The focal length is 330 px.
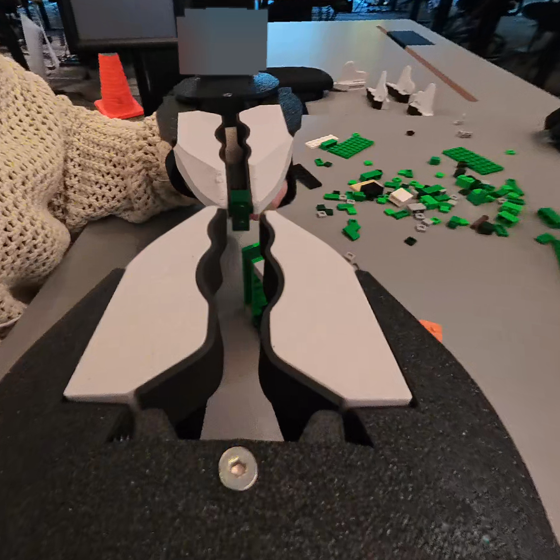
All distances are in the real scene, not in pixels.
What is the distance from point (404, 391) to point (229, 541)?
0.04m

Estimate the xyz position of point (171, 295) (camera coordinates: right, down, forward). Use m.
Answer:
(-0.028, 0.003, 0.084)

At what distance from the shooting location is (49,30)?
3.00m

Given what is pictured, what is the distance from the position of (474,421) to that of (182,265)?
73mm

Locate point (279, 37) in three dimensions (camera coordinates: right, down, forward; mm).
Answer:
(-6, -904, 1137)

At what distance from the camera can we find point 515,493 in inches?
2.36

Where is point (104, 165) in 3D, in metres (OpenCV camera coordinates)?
(-0.175, -0.115, 0.301)

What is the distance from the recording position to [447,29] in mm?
3846

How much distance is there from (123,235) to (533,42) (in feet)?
15.44

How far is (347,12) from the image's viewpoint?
2.29 metres

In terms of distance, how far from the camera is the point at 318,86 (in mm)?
652

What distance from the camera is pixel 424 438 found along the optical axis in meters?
0.06

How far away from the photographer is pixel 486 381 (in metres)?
0.24

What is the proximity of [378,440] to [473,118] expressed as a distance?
0.63 metres

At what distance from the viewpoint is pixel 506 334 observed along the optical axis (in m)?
0.27

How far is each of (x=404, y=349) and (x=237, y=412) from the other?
16.1cm

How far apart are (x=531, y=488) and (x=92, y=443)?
70 millimetres

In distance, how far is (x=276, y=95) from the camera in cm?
20.9
